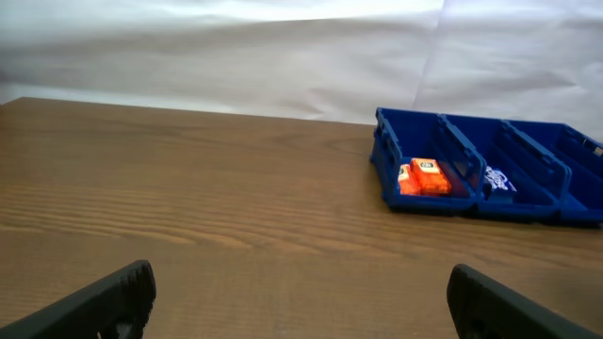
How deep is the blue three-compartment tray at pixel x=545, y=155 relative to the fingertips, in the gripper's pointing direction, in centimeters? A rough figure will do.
~30 centimetres.
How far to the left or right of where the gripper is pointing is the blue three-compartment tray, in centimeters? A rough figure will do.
Right by 29 centimetres.
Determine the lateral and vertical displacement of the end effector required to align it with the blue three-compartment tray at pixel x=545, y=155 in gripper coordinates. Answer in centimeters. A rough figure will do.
Right by 29 centimetres / down by 8 centimetres.
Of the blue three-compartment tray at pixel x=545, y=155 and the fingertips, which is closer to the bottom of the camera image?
The fingertips.
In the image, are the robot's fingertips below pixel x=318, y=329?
No.
